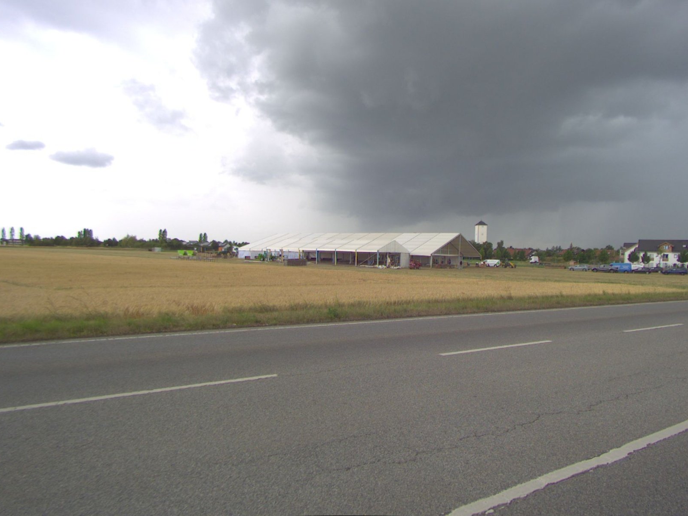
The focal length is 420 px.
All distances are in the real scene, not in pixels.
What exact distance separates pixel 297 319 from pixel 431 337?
3.54 meters

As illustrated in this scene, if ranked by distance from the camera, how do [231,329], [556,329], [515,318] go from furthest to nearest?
[515,318]
[556,329]
[231,329]

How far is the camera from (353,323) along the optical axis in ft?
33.3

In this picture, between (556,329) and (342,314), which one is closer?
(556,329)

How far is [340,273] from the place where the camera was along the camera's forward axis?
39.1 m

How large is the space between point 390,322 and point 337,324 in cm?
135

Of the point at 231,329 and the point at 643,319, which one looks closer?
the point at 231,329

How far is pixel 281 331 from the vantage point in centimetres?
888

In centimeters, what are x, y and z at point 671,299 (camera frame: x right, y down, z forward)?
(1410, 173, 1800)

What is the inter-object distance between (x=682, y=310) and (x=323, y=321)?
12.4m

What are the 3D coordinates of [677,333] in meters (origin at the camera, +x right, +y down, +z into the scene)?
(7.45, 1.61, 9.35)

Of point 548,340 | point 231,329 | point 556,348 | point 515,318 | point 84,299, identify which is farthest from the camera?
point 84,299

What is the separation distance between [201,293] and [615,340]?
13229 millimetres

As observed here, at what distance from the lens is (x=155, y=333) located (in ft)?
27.3

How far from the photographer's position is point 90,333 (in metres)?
8.23

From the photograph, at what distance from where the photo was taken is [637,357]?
677cm

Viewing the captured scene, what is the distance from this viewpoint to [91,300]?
508 inches

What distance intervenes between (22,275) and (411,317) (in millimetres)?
25961

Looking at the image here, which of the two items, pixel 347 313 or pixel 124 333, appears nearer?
pixel 124 333

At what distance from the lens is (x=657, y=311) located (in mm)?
13726

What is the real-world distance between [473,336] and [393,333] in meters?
1.63

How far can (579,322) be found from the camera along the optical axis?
1079cm

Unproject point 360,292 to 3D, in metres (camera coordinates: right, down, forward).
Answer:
(0.67, 1.36, 17.41)
